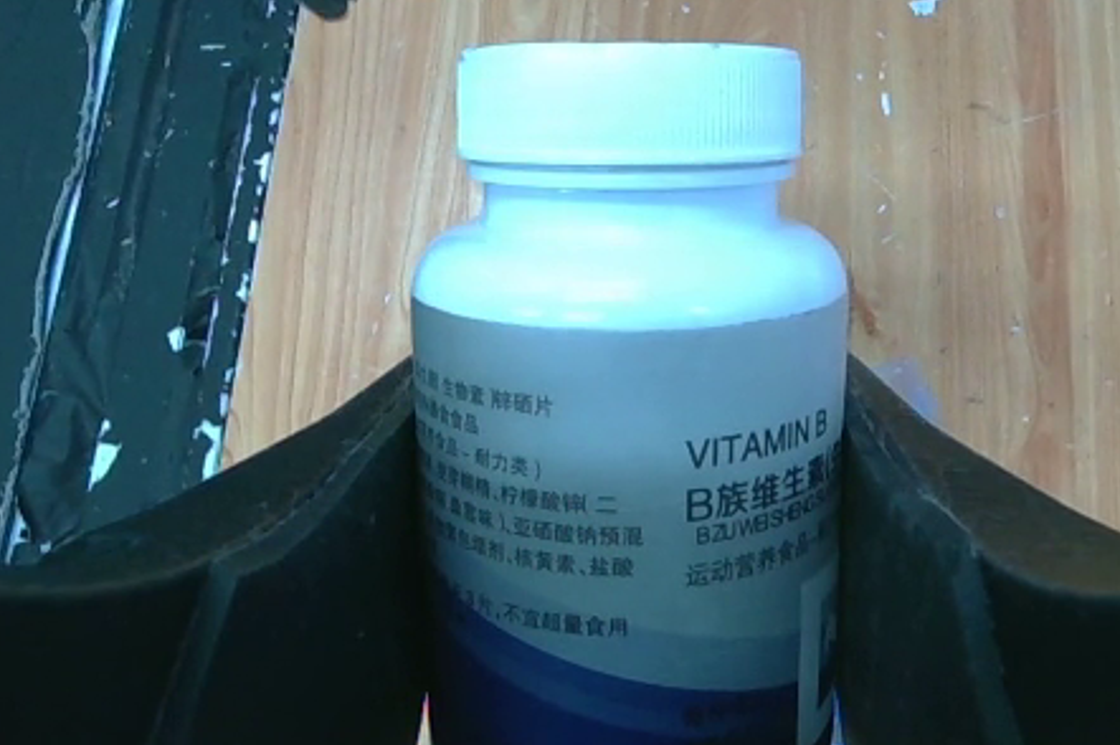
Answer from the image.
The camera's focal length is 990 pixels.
Give the true size of the cap seen at (540, 105) along its longest axis. Use metres. Tell me briefly.
Answer:
0.037 m or so.
How much jaw opening does the cap seen at (540, 105) require? Use metres. Tell me briefly.
Answer:
About 0.012 m, judging by the image.
Estimate the camera's range to the pill bottle seen at (629, 333). Use metres. Tell me briefly.
Answer:
It's 0.092 m away.
